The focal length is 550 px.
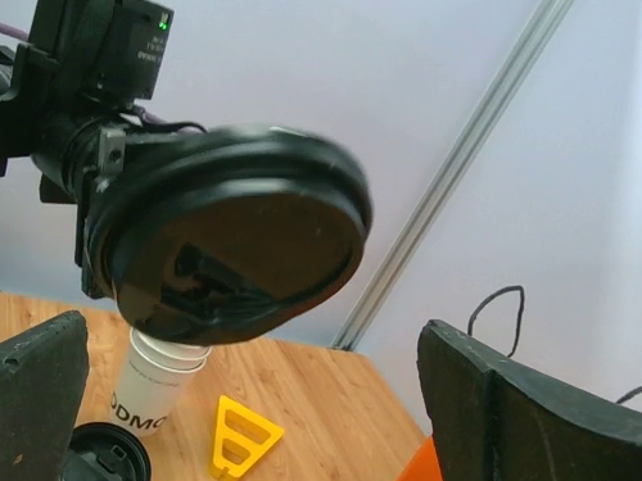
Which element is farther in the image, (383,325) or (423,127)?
(383,325)

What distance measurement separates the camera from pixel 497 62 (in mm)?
940

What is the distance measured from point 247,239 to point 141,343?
1.437ft

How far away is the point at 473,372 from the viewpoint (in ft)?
0.358

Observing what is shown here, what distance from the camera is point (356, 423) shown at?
2.760 ft

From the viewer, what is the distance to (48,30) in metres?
0.287

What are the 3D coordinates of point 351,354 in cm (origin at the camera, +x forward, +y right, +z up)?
(103.8, 5.5, -21.5)

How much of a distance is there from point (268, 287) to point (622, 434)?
116 mm

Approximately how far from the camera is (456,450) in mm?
118

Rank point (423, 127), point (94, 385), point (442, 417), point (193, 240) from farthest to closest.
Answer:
1. point (423, 127)
2. point (94, 385)
3. point (193, 240)
4. point (442, 417)

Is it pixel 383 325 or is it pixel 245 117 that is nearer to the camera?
pixel 245 117

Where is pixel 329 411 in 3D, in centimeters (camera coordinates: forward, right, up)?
(83.7, 1.2, -26.1)

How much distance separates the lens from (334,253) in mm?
170

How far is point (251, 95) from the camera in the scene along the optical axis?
78.6 centimetres

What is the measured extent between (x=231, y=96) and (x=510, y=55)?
0.477 meters

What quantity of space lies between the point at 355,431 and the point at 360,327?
29.7 centimetres

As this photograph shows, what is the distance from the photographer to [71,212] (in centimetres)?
75.5

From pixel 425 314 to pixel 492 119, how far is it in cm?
35.2

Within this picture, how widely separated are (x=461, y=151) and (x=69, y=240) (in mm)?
658

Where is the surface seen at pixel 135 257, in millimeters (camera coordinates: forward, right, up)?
(149, -51, -5)

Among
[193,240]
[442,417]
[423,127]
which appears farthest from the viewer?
[423,127]

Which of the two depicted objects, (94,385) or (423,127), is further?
(423,127)

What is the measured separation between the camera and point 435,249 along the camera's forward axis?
3.288 ft
